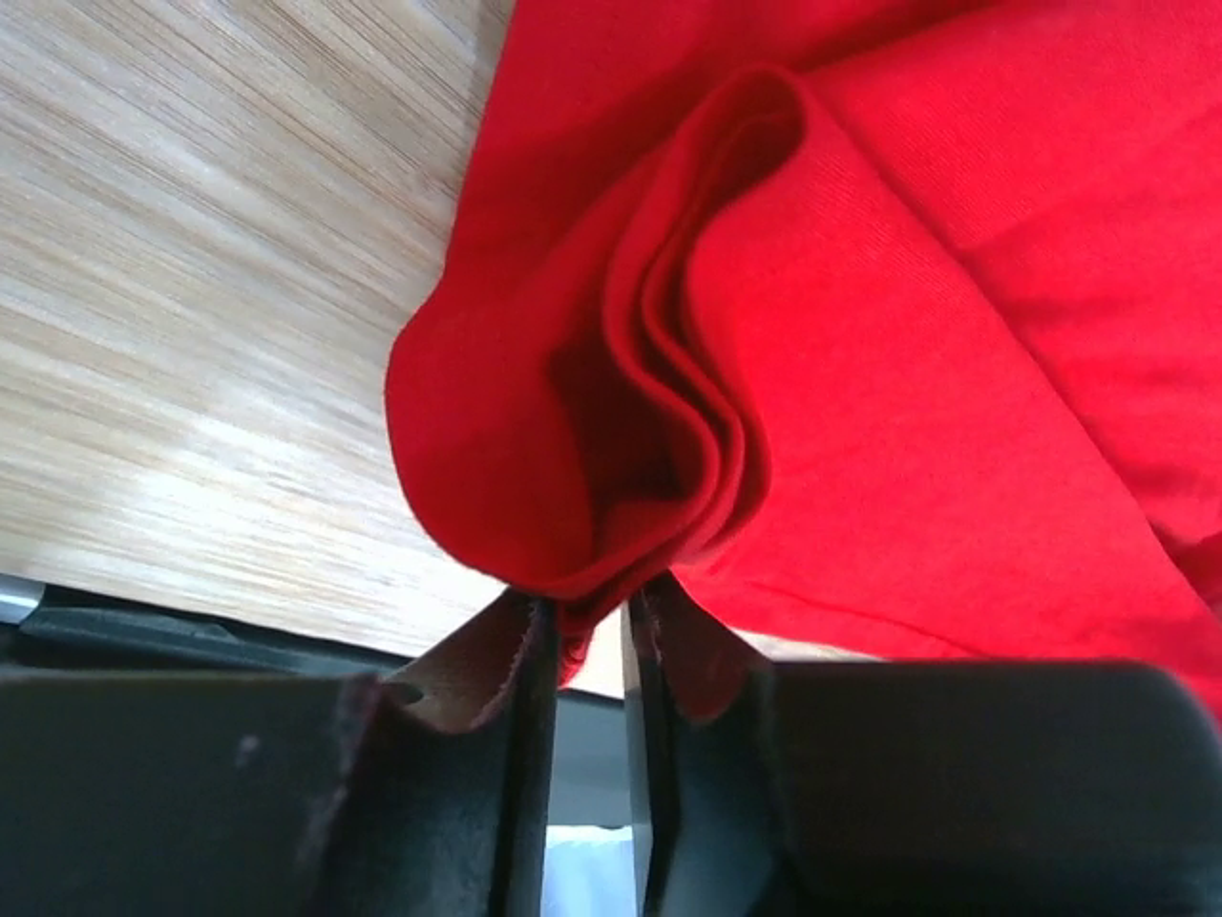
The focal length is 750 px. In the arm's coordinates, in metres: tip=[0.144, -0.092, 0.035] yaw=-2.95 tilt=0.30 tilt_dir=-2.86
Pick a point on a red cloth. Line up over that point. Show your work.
Red cloth: pixel (821, 316)
Spot straight below the gripper: (562, 462)
Gap right in the image ≈ 0.053 m
Gap up in the image ≈ 0.032 m
Image right, in the arm's axes = (cos(yaw), sin(yaw)) = (cos(-2.95), sin(-2.95)) = (-0.982, -0.190)
Image up, in the arm's axes = (-sin(yaw), cos(yaw)) = (0.190, -0.982)
Move = gap right × image right + gap up × image up = 0.053 × (-0.982, -0.190) + 0.032 × (0.190, -0.982) = (-0.046, -0.041) m
New position = tip + move = (0.144, -0.092) + (-0.046, -0.041) = (0.098, -0.133) m
Length of the move = √((-0.046)² + (-0.041)²) = 0.062 m
Lined up before the move (within 0.02 m)? 0.062 ≥ 0.02, so no
